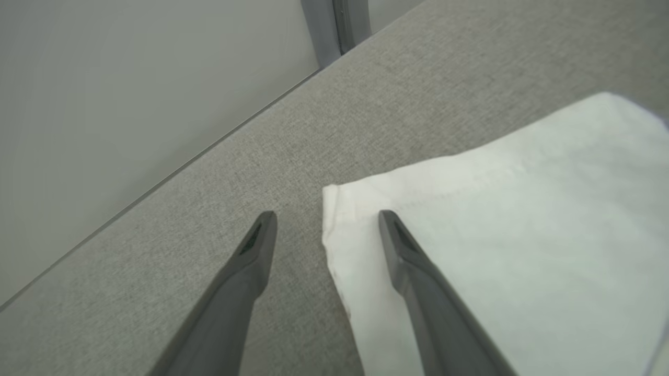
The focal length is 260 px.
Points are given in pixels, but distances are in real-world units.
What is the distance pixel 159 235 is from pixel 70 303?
6.6 centimetres

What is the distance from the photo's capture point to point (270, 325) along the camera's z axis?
0.357 feet

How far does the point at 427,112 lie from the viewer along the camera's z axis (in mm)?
124

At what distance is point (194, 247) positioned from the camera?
130 millimetres

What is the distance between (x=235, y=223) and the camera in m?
0.128

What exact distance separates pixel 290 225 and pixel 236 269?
4.7 centimetres

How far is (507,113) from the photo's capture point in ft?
0.375

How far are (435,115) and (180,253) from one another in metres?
0.145

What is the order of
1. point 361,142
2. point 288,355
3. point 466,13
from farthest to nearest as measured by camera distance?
point 466,13
point 361,142
point 288,355

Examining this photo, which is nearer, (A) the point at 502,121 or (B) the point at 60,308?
(A) the point at 502,121

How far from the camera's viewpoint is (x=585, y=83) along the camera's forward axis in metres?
0.115

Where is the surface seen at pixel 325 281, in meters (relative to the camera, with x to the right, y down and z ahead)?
(-0.004, 0.034, 0.109)

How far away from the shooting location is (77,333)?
0.426 ft

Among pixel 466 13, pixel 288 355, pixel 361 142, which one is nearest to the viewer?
pixel 288 355

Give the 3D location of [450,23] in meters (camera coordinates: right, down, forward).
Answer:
(0.069, -0.106, 0.148)

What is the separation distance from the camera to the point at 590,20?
0.420 ft

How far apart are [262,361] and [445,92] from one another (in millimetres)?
149

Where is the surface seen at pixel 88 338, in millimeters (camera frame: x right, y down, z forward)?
(-129, 72, 127)

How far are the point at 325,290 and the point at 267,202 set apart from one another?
0.171 ft

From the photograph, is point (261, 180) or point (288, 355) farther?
point (261, 180)

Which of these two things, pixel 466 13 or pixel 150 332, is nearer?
pixel 150 332

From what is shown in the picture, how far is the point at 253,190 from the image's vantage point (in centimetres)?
13.3

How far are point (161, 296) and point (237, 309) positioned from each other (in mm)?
83
